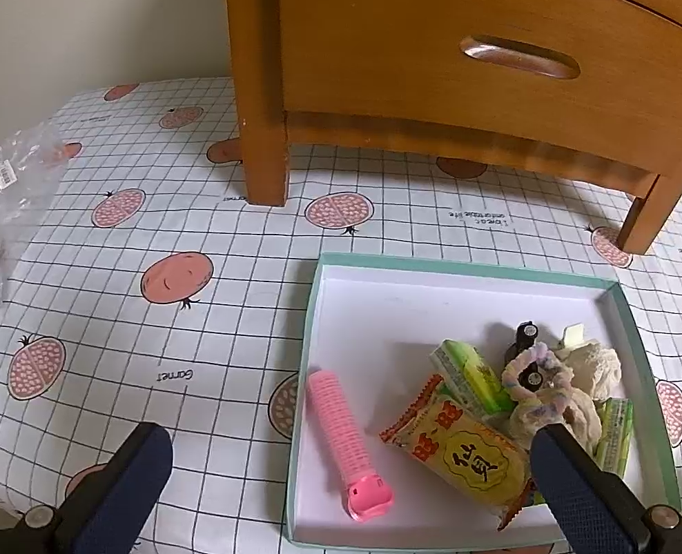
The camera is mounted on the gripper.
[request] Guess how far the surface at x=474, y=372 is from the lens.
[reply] Its depth is about 28.7cm.
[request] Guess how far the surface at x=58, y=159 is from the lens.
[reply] Its depth is about 50.5cm.
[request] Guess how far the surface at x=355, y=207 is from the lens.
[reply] Its depth is about 46.1cm.
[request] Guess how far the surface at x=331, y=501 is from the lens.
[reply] Its depth is about 26.2cm.
